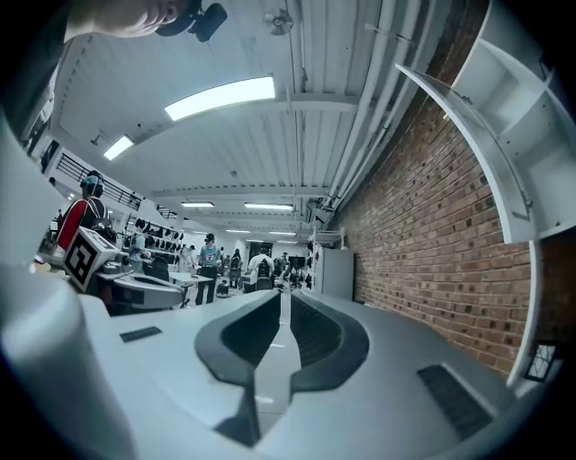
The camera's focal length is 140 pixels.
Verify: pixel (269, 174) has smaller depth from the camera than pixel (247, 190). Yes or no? Yes
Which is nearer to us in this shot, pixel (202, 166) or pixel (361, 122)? Pixel (361, 122)
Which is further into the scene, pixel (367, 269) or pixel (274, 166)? Pixel (274, 166)
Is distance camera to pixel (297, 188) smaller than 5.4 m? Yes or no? Yes
